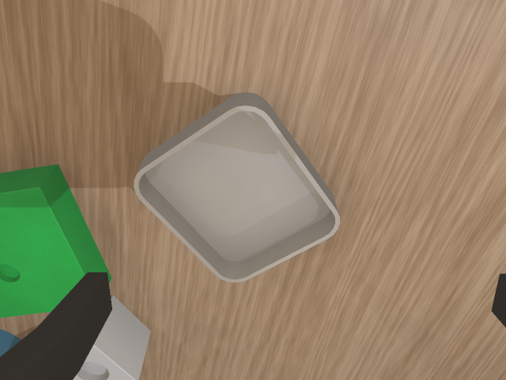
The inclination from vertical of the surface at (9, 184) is 0 degrees.
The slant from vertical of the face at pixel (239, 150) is 90 degrees.
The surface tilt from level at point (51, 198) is 90 degrees.
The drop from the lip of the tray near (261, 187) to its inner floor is 1.2 centimetres.
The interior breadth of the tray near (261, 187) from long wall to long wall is 6.1 centimetres.
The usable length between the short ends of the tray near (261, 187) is 6.9 centimetres.
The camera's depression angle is 58 degrees.
